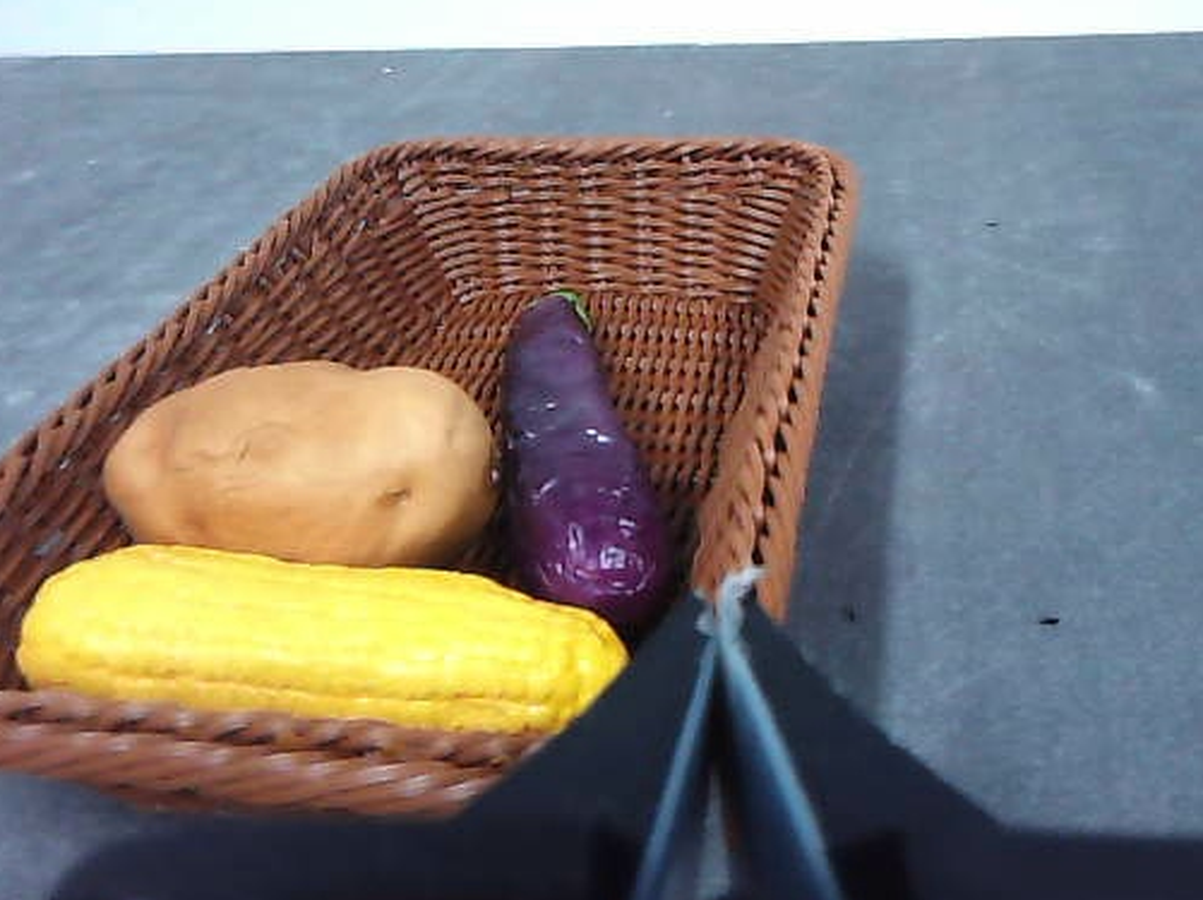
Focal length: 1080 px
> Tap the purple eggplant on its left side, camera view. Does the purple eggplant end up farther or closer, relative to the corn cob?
Farther
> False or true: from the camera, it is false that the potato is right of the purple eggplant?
True
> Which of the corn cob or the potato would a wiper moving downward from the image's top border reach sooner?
The potato
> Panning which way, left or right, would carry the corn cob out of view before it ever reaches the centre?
Right
